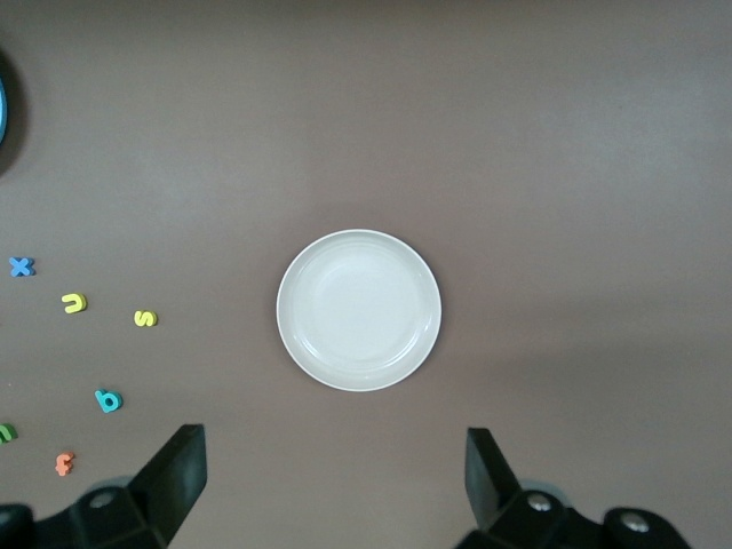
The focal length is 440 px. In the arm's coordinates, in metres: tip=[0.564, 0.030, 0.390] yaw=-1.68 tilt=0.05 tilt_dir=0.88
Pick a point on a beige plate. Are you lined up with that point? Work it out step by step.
Beige plate: at (359, 310)
Where the gripper would land: (370, 296)
Offset right in the picture ≈ -0.013 m
Offset up in the picture ≈ -0.018 m
Picture right, in the arm's axes = (cos(yaw), sin(yaw)) = (cos(-1.68), sin(-1.68)) = (-0.109, -0.994)
Picture up, in the arm's axes = (-sin(yaw), cos(yaw)) = (0.994, -0.109)
Move = offset right * picture right + offset up * picture up = -0.013 * (-0.109, -0.994) + (-0.018) * (0.994, -0.109) = (-0.016, 0.015) m
Goal = tip + move = (0.564, 0.030) + (-0.016, 0.015) = (0.548, 0.045) m
Length of the move = sqrt((-0.016)^2 + 0.015^2) = 0.022 m
Lined up (within 0.02 m)? 0.022 >= 0.02, so no
